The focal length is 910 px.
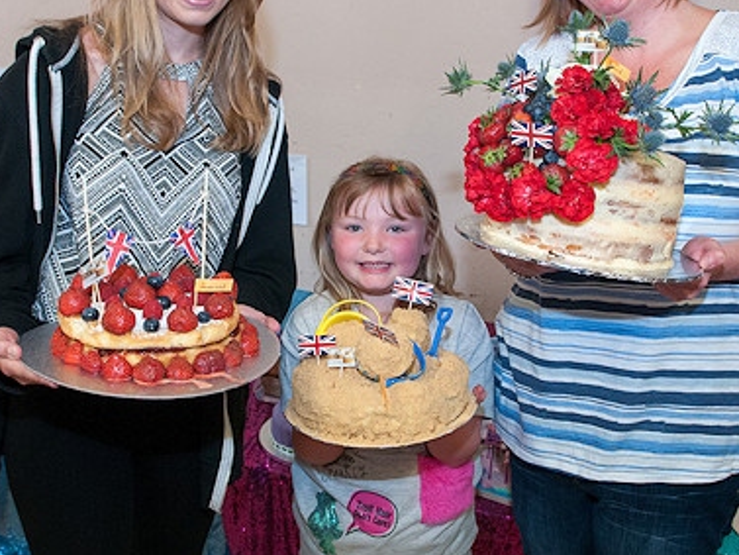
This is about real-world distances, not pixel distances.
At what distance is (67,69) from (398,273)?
0.87 meters

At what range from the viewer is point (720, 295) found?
5.05ft

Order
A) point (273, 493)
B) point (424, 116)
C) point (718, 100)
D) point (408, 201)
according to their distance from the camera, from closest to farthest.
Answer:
point (718, 100) → point (408, 201) → point (273, 493) → point (424, 116)

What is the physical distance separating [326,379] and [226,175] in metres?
0.44

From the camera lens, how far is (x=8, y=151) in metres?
1.56

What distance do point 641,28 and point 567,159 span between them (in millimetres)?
300

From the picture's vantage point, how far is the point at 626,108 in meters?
1.47

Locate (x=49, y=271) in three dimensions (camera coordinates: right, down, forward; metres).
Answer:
(-0.60, -0.01, 1.72)

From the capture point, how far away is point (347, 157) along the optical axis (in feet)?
11.2

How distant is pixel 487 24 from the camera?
3.08m

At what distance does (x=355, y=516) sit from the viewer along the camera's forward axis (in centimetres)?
205

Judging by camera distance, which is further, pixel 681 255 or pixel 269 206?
pixel 269 206

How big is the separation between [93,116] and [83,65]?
0.32 feet

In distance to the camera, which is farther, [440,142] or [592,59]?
[440,142]

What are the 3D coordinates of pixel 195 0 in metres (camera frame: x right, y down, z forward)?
(-0.32, -0.51, 1.66)

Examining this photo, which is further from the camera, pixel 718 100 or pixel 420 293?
pixel 420 293

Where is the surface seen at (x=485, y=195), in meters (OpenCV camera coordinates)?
(0.21, -0.15, 1.62)

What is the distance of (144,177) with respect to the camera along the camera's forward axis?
1676 mm

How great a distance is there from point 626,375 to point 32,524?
1113 millimetres

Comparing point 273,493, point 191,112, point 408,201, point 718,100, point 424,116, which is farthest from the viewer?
point 424,116

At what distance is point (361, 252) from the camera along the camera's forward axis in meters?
2.08

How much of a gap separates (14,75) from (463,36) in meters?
1.87

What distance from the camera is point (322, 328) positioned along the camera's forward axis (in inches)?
71.6
